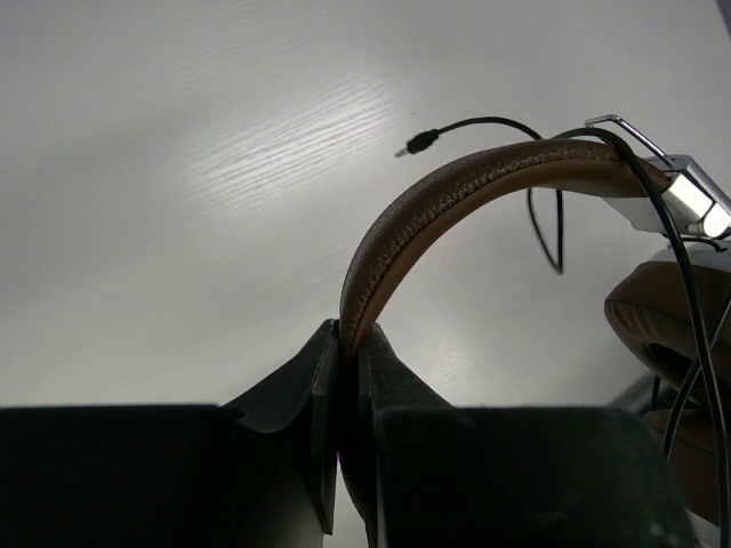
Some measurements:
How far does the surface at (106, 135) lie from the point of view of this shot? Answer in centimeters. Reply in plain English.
The distance between the lens and the surface at (106, 135) is 33.4 centimeters.
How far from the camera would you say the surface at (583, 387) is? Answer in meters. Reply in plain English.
From where the picture was taken, the surface at (583, 387) is about 0.464 meters away.
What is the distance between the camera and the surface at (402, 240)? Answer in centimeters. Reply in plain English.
The distance from the camera to the surface at (402, 240) is 11.9 centimeters.
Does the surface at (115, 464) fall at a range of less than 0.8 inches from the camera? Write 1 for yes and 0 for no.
0
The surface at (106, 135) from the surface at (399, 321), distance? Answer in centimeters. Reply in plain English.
The distance separating the surface at (106, 135) and the surface at (399, 321) is roughly 27.7 centimeters.
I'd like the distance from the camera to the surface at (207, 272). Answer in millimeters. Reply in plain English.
The surface at (207, 272) has a depth from the camera of 354 millimeters.
